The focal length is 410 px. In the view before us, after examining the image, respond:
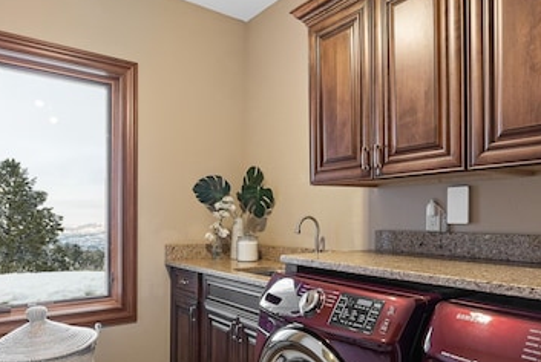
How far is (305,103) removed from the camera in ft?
9.14

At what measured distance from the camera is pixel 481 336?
0.89 metres

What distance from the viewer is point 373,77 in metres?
1.81

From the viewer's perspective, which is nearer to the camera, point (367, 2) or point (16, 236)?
point (367, 2)

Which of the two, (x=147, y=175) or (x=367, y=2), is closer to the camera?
(x=367, y=2)

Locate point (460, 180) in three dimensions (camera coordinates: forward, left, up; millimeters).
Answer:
(1813, -848, -4)

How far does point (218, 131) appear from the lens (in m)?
3.26

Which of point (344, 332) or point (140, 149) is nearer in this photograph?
point (344, 332)

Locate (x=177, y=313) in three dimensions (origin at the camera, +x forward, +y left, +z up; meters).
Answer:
(2.76, 0.64, -0.92)

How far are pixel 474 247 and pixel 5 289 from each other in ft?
8.39

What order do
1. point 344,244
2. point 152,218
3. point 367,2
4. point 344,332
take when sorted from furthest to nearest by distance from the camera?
1. point 152,218
2. point 344,244
3. point 367,2
4. point 344,332

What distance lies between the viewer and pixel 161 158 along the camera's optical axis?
9.73ft

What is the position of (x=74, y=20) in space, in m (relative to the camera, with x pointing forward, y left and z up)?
(2.74, 1.20, 0.96)

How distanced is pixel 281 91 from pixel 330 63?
1008 mm

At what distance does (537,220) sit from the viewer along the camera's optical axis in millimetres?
1582

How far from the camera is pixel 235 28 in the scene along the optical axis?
3440 mm

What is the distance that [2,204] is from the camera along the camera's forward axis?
248 centimetres

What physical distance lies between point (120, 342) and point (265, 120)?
1855mm

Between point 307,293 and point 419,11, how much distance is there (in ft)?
3.79

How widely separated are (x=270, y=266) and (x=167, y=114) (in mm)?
1303

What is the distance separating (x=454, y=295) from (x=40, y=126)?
255 cm

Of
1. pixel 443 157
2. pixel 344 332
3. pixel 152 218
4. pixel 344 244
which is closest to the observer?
pixel 344 332

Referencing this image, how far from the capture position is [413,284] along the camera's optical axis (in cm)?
130
